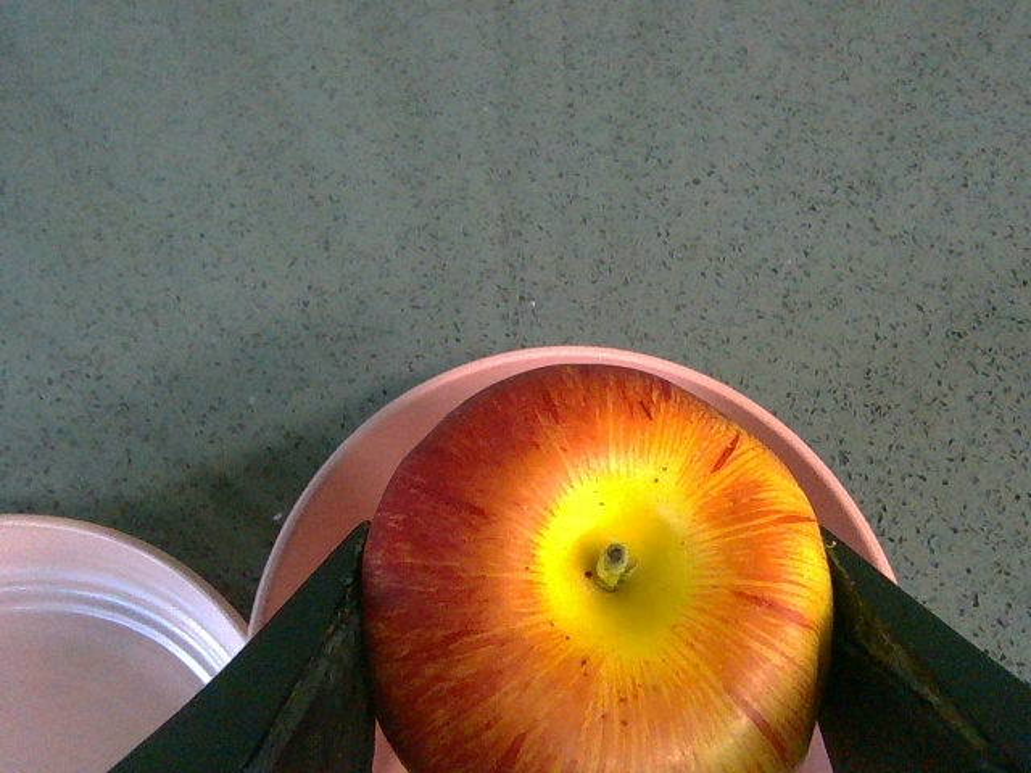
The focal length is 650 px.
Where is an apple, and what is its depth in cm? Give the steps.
Pixel: (596, 580)
Edges: (363, 568), (827, 568)
Apparent span = 827 − 363 = 464 px
Physical span ≈ 6.0 cm
Depth = focal length × physical span / apparent span = 650 × 6.0 / 464 = 8.4 cm
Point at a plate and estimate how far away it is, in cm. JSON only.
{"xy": [313, 519], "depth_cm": 13.6}
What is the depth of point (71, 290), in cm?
23.7
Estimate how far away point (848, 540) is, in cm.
13.1
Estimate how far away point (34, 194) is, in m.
0.261
